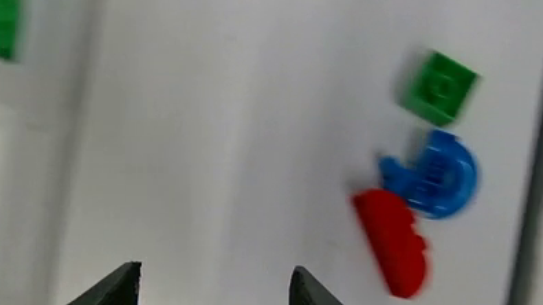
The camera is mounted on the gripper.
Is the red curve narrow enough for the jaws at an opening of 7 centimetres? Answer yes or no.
yes
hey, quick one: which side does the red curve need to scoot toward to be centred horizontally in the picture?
left
